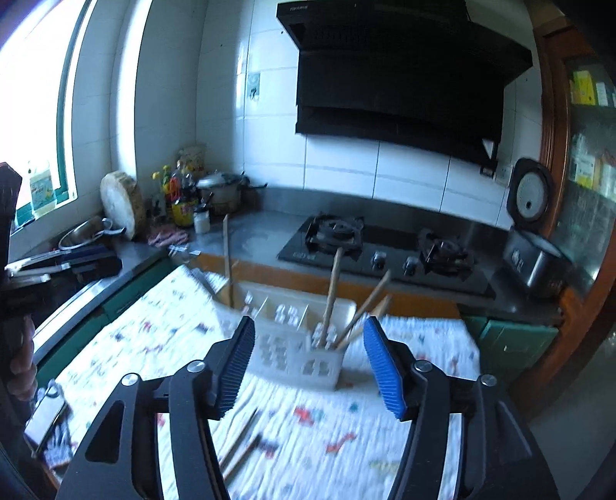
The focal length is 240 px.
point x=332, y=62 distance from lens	69.9 cm.
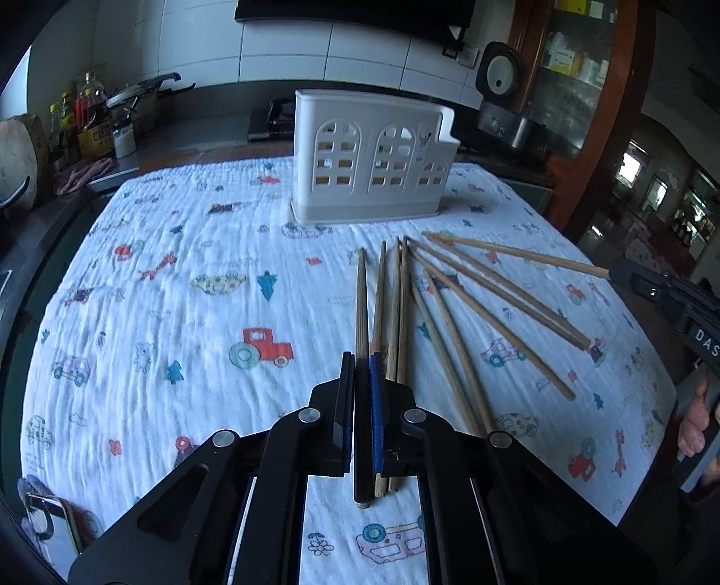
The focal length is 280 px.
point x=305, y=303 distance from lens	22.0 cm.
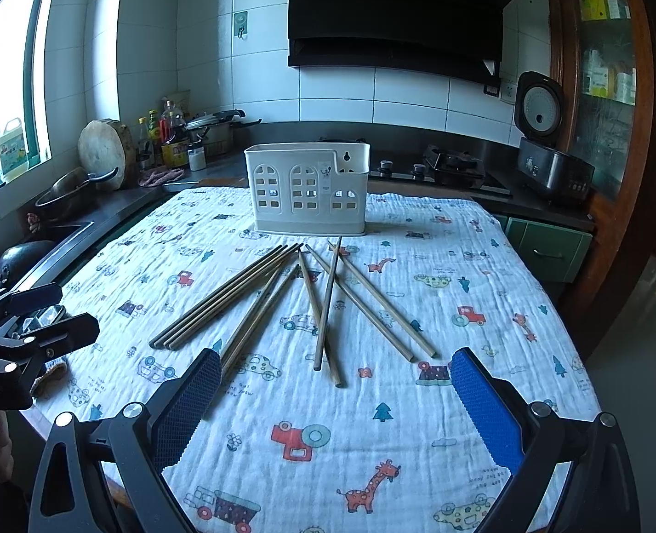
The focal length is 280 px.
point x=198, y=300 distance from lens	33.0 cm.
